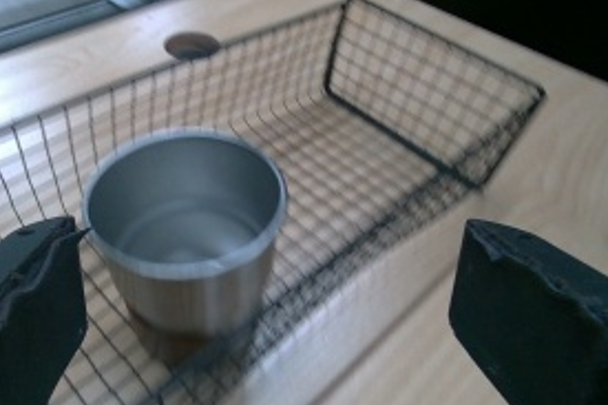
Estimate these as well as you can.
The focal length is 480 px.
What's the shiny steel cup's width in meters? -> 0.076 m.
distance from camera to the shiny steel cup in meters? -> 0.231 m.
